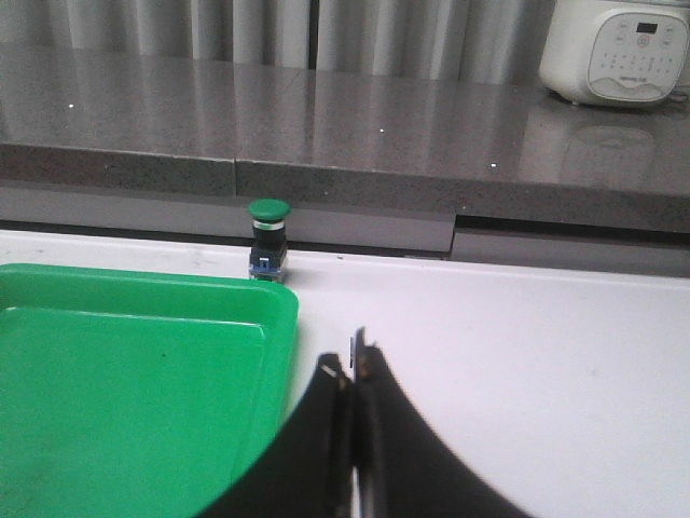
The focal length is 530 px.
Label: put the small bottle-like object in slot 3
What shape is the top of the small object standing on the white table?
Round
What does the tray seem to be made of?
Plastic
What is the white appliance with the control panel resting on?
It is resting on the dark, shiny countertop.
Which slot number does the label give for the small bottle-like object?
Slot 3
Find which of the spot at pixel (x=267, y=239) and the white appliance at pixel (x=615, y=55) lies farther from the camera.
The white appliance.
